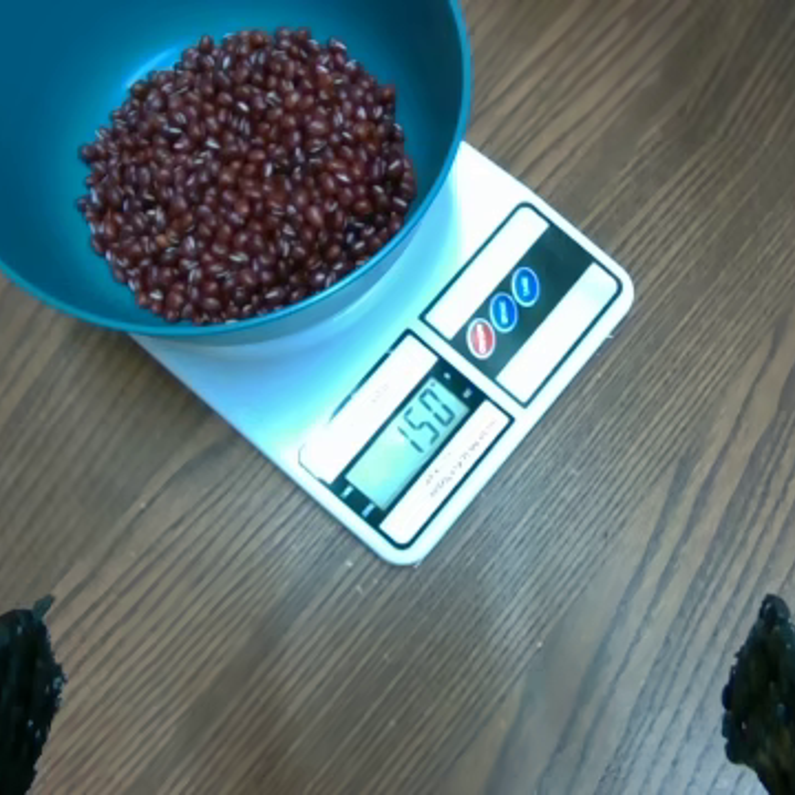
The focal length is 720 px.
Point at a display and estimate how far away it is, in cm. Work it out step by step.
Pixel: (411, 438)
Edges: (364, 495), (450, 391)
Apparent span = √((450 − 364)² + (495 − 391)²) = 135 px
Physical span ≈ 5.2 cm
Distance from the camera = focal length × physical span ÷ apparent span = 720 × 5.2 ÷ 135 = 27.7 cm
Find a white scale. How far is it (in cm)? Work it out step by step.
Pixel: (387, 400)
Edges: (272, 458), (518, 181)
Apparent span = √((518 − 272)² + (458 − 181)²) = 370 px
Physical span ≈ 15.2 cm
Distance from the camera = focal length × physical span ÷ apparent span = 720 × 15.2 ÷ 370 = 29.6 cm
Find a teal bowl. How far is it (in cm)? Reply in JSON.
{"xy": [43, 58], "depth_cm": 25.5}
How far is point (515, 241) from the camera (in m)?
0.29
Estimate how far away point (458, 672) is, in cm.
27.5
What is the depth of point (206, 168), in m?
0.26
